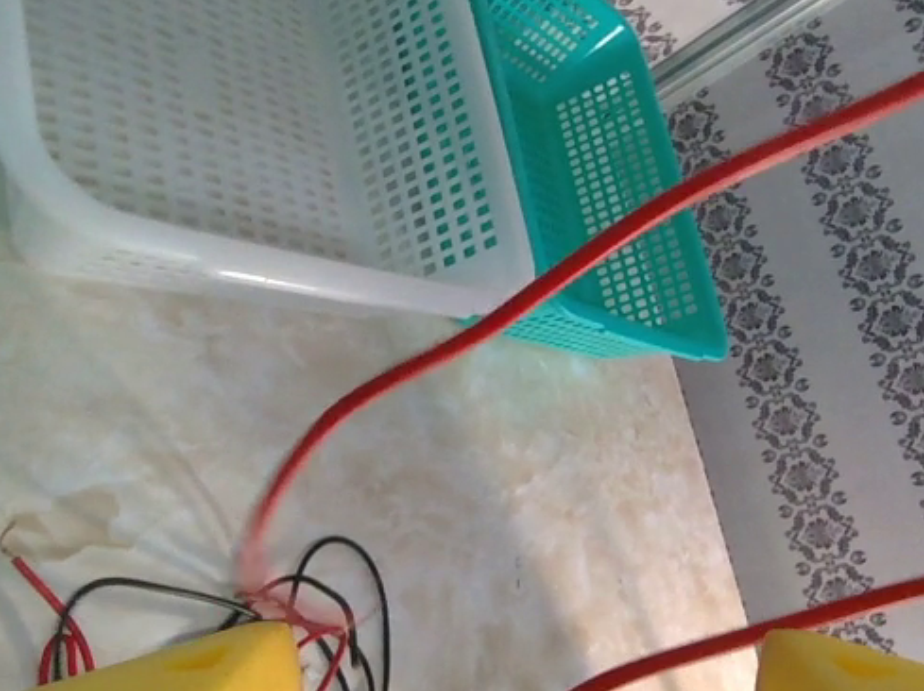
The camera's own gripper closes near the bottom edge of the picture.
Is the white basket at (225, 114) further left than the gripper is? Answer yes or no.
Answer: yes
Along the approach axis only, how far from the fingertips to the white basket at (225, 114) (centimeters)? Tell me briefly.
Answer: 37.0 cm in the pointing direction.
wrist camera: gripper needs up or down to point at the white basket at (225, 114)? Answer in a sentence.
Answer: I'd say up.
